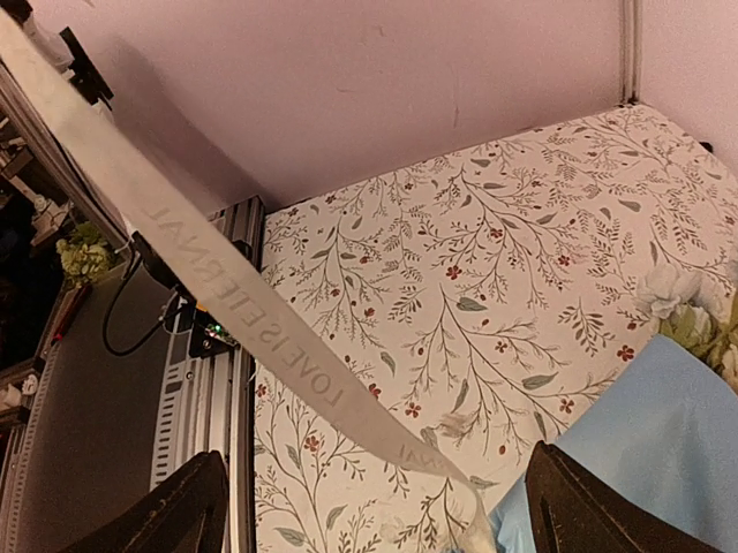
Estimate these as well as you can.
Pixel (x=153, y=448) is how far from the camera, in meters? 0.394
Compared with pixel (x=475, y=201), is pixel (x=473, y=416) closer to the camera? Yes.
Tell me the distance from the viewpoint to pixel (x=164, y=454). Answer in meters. 0.385
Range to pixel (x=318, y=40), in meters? 0.501
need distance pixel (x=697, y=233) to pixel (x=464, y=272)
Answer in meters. 0.298
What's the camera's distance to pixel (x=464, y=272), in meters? 0.432
